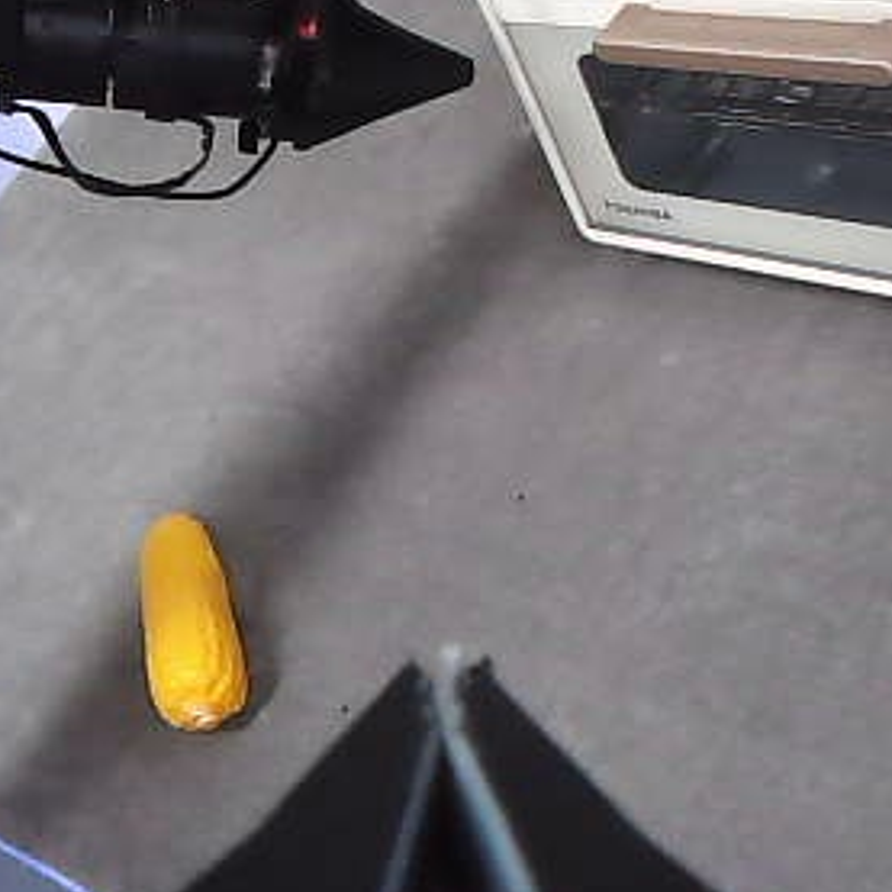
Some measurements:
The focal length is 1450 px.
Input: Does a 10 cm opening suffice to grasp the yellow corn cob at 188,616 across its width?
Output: Yes.
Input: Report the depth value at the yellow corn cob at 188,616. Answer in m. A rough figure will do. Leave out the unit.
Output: 0.70
